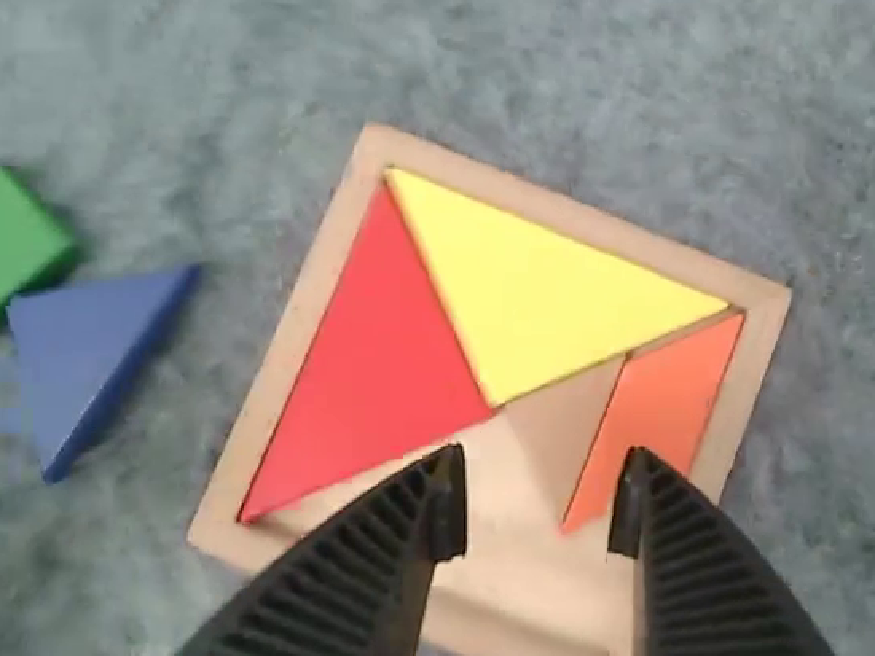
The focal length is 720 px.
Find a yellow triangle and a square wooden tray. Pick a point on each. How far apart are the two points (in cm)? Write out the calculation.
Yellow triangle: at (529, 285), depth ≈ 19.0 cm
Square wooden tray: at (521, 620), depth ≈ 18.9 cm
Gap across the image ≈ 8.7 cm
Depth gap = 19.0 − 18.9 = 0.1 cm
Total distance = √(gap across the image² + depth gap²) = √(8.7² + 0.1²) = 8.7 cm
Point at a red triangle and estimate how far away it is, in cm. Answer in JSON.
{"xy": [370, 374], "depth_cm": 18.8}
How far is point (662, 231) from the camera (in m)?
0.20
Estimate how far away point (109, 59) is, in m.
0.20
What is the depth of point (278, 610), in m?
0.09
